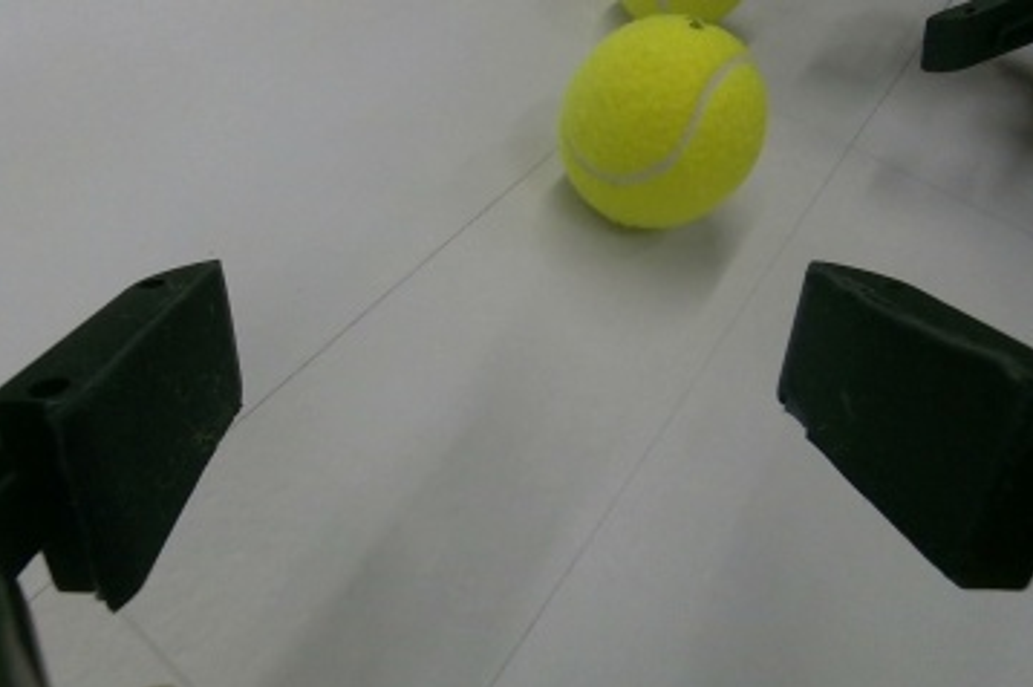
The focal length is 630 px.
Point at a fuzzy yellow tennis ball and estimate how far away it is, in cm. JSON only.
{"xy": [662, 122], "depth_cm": 17.8}
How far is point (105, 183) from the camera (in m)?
0.212
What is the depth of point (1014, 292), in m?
0.228
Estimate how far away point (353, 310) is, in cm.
19.1
